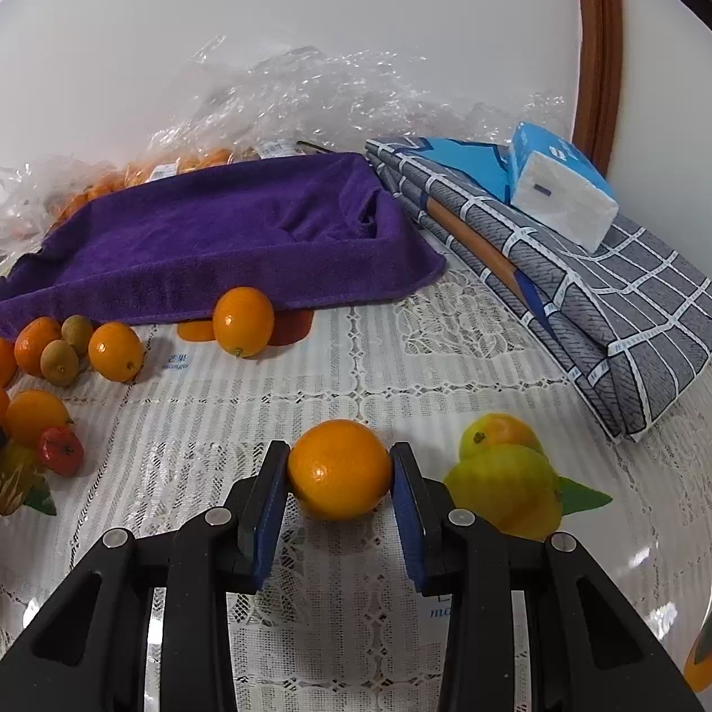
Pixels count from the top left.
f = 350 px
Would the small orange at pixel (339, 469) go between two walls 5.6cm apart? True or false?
True.
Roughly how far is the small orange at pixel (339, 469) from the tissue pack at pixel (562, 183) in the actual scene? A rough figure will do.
26cm.
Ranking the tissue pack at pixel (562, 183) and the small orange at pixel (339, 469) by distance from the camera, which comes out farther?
The tissue pack.
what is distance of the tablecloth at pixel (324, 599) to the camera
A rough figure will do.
9cm.
